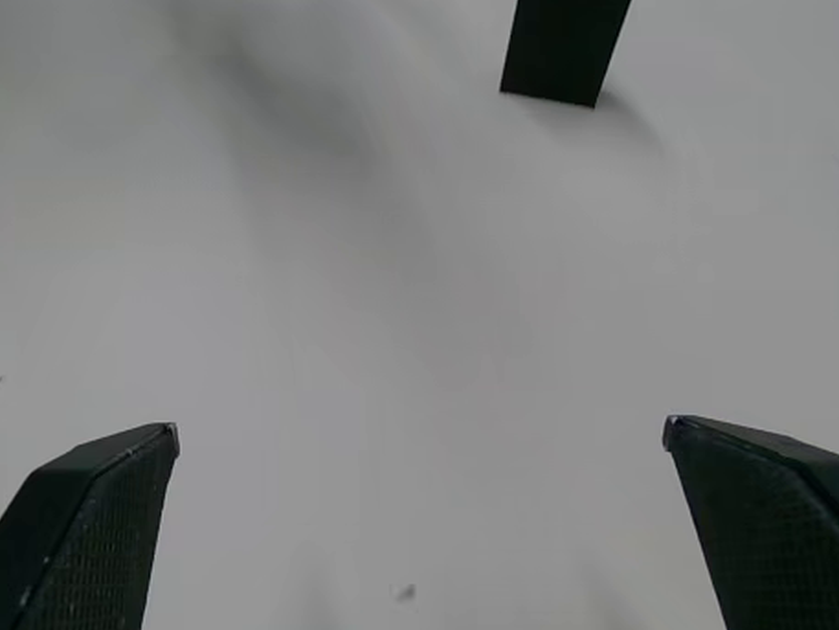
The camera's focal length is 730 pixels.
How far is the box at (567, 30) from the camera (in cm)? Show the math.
Physical size ≈ 4.1 cm
Edge pixels: (515, 19), (615, 40)
Apparent size = sqrt((615 - 515)^2 + (40 - 19)^2) = 102 px
Distance = focal length * physical size / apparent size = 730 * 4.1 / 102 = 29.3 cm
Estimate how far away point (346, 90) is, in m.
0.317
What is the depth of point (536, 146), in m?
0.300
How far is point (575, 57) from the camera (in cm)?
29.9
